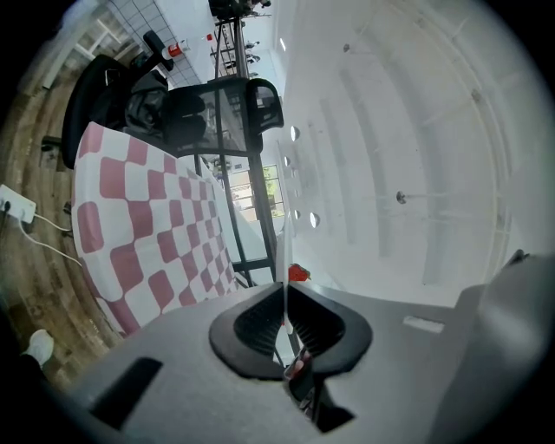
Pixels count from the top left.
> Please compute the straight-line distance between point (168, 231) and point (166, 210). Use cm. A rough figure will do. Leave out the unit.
7
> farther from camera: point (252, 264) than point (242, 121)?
yes
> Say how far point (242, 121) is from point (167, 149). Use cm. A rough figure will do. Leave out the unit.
42
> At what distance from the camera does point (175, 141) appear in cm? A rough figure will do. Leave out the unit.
51
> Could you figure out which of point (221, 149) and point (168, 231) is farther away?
point (221, 149)
